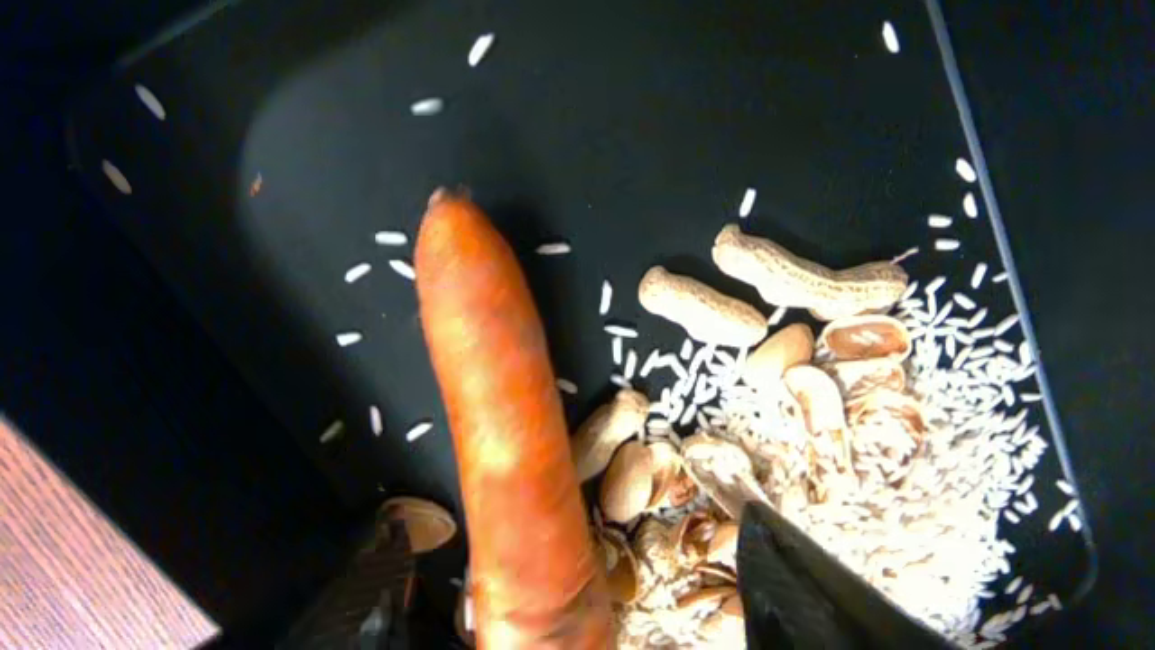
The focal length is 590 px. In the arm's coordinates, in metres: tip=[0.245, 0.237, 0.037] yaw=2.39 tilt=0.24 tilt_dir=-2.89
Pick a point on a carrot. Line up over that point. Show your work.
Carrot: at (497, 381)
Spot straight below the gripper: (560, 473)
Offset right in the image ≈ -0.011 m
Offset up in the image ≈ 0.019 m
Image right, in the arm's axes = (cos(yaw), sin(yaw)) = (cos(2.39), sin(2.39)) = (-0.731, 0.683)
Image up, in the arm's axes = (-sin(yaw), cos(yaw)) = (-0.683, -0.731)
Move = offset right * image right + offset up * image up = -0.011 * (-0.731, 0.683) + 0.019 * (-0.683, -0.731) = (-0.005, -0.021) m
New position = tip + move = (0.245, 0.237) + (-0.005, -0.021) = (0.240, 0.216) m
Distance to move = sqrt((-0.005)^2 + (-0.021)^2) = 0.022 m
Lined up before moving (within 0.02 m)? 0.022 >= 0.02, so no
